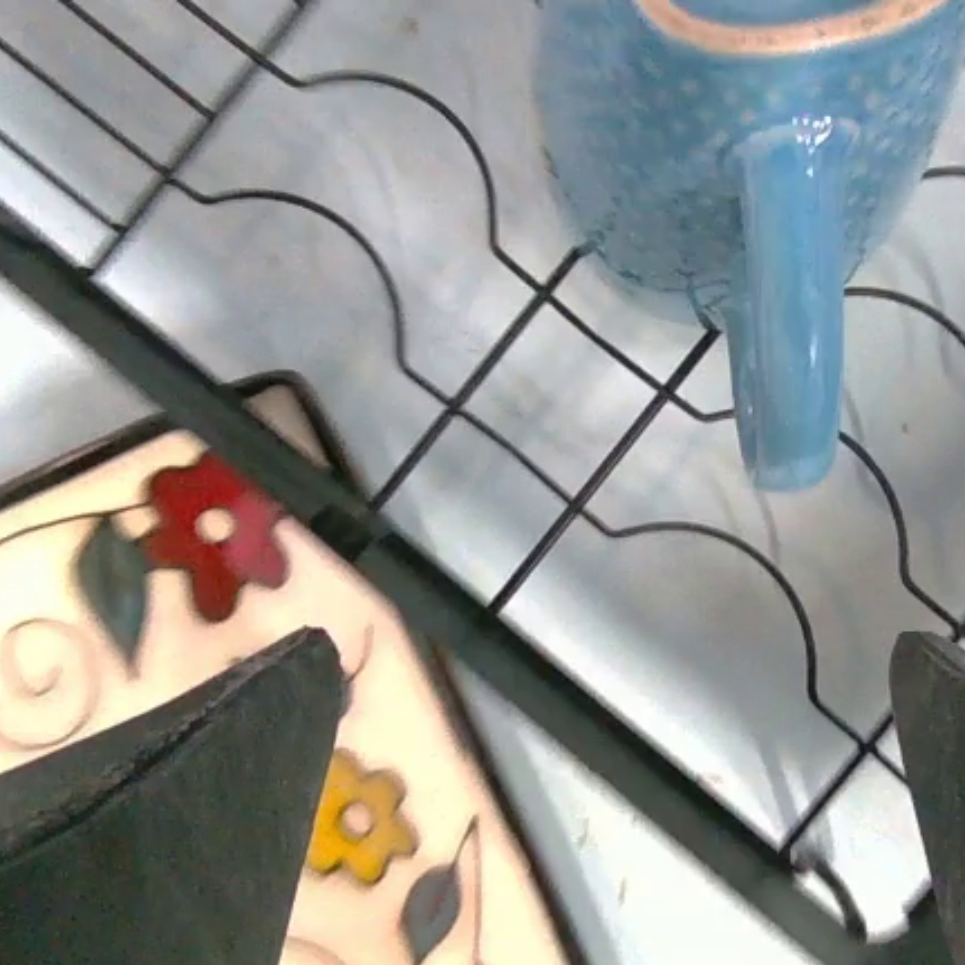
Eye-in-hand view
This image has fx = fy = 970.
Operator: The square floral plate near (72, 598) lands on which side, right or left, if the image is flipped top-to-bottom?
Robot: left
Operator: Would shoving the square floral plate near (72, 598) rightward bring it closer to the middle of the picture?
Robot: yes
